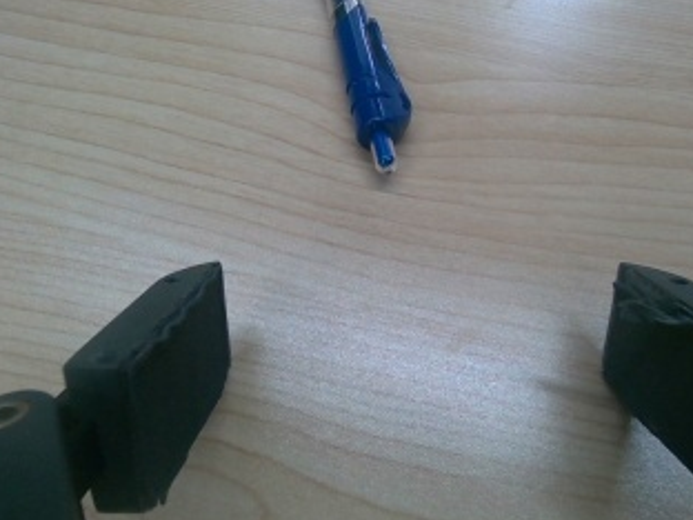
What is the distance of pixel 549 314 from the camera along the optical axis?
0.106 m

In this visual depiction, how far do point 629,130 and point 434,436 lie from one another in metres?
0.101

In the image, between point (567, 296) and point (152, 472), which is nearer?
point (152, 472)

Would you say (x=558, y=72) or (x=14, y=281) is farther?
(x=558, y=72)

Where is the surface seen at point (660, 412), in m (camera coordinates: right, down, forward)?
(0.050, 0.024, 0.073)

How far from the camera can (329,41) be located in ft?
0.503

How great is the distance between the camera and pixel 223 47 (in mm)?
154

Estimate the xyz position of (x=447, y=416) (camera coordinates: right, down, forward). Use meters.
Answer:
(0.021, 0.032, 0.098)

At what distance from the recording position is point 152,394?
65mm

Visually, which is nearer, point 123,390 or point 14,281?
point 123,390

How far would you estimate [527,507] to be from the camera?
0.089m

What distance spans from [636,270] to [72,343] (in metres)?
0.115

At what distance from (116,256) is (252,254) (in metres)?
0.033

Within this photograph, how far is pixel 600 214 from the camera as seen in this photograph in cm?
11.8

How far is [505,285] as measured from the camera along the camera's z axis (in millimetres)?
110

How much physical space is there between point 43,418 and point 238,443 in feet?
0.149

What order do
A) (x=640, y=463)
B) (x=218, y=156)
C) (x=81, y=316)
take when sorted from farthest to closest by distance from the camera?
(x=218, y=156) > (x=81, y=316) > (x=640, y=463)

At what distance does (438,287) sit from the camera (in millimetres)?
111

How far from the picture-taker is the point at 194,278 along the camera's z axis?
0.084 meters

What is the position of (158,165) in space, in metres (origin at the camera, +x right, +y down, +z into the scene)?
(-0.050, -0.025, 0.132)

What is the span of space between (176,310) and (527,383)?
0.233 ft

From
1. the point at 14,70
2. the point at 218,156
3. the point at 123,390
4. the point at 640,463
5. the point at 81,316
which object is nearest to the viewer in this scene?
the point at 123,390

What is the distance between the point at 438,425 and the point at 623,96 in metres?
0.110
